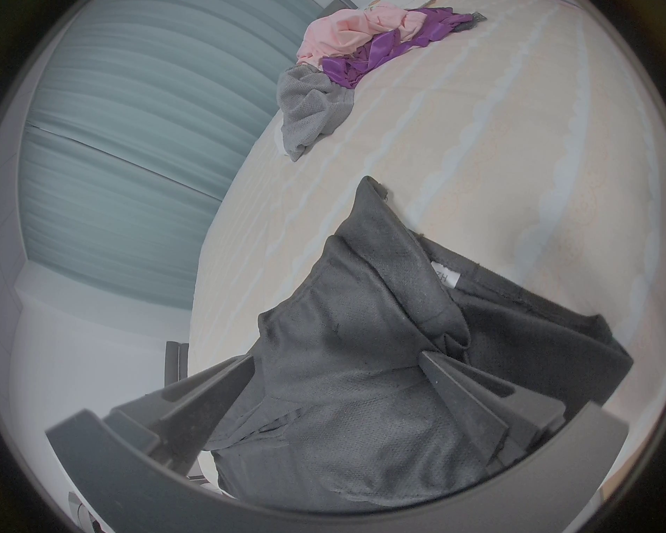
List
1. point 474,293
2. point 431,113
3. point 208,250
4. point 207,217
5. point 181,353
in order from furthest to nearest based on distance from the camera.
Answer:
point 181,353
point 207,217
point 208,250
point 431,113
point 474,293

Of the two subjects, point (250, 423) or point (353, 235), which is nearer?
point (353, 235)

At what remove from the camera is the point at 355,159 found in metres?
0.189

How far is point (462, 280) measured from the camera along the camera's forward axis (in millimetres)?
90

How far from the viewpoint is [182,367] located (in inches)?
57.35

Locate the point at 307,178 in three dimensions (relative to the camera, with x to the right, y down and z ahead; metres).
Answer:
(-0.038, -0.131, 0.253)

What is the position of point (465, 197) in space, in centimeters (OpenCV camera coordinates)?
(8.8, -4.6, 10.0)

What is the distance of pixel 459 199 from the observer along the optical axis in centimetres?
10.3

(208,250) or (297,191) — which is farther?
(208,250)

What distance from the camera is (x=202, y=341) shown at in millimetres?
476

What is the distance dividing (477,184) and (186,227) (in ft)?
6.143

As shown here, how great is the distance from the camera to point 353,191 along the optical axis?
0.577ft

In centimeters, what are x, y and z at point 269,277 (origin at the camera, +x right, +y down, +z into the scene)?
(-8.9, 1.5, 24.7)

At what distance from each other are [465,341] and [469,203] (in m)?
0.085

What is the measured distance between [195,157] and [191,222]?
56.2 centimetres

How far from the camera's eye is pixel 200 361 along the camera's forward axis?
47.0cm

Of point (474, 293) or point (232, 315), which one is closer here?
point (474, 293)

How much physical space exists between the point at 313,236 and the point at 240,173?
89.8cm

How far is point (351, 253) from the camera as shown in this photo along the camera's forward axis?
0.457ft

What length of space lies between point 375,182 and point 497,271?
0.107 metres

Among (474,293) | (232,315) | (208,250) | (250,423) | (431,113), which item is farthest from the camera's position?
(208,250)

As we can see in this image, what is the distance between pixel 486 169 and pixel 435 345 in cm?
12.0

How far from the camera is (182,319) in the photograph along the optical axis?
1821 millimetres
